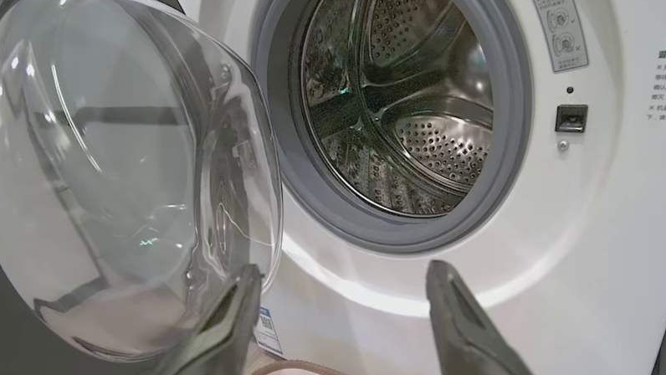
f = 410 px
(1) depth of the spot at pixel <334, 225>
Solution: 55.1 cm.
(2) please estimate depth for the spot at pixel <349, 210>
Solution: 55.7 cm.
(3) Could you tell me how far apart the spot at pixel <251, 48> and the spot at pixel <316, 214> really are?
Solution: 22.6 cm.
(4) How far does the spot at pixel <536, 319> sit from the spot at pixel <271, 310>?
Solution: 44.0 cm.
(5) Who is nearer to the camera, the spot at pixel <573, 187> or the spot at pixel <271, 310>?
Solution: The spot at pixel <573, 187>.
(6) Tell me how far into the scene the spot at pixel <536, 319> sits, measured from the camera.
Solution: 40.3 cm.
(7) I want to know how far the spot at pixel <316, 214> is from the camera.
Solution: 56.0 cm.
